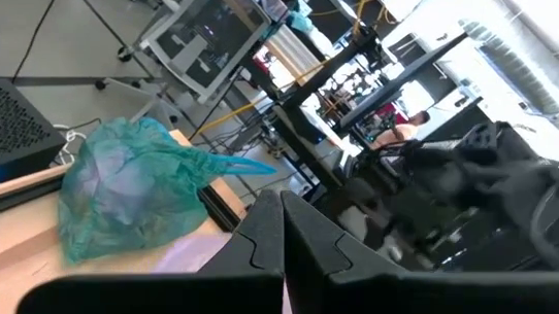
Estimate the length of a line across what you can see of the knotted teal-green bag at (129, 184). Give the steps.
Physical size: about 36.1 cm
Edges: (58, 198), (253, 160)
Size in pixels = sqrt((253 - 58)^2 + (198 - 160)^2) = 199 px
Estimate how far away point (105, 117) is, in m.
2.117
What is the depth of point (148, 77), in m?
2.931
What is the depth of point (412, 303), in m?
0.036
